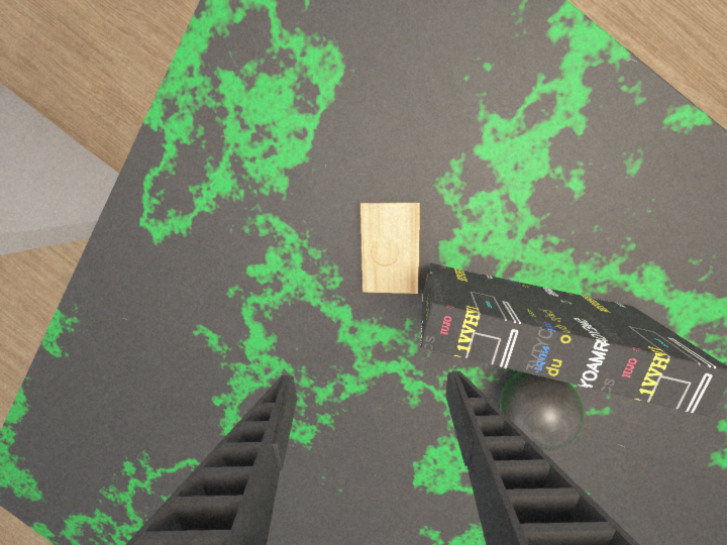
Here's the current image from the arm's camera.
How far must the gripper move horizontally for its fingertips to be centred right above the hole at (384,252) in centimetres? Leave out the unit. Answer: 2.1
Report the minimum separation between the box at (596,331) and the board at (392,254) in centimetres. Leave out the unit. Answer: 0.4
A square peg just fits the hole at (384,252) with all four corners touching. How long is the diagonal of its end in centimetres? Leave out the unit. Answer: 2.7
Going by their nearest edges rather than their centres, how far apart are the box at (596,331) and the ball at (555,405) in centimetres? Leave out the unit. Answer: 3.5
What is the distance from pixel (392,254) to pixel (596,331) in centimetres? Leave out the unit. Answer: 17.4
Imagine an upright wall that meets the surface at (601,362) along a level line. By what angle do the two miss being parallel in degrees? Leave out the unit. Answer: 90
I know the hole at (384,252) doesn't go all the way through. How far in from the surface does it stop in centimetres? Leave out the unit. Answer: 0.4
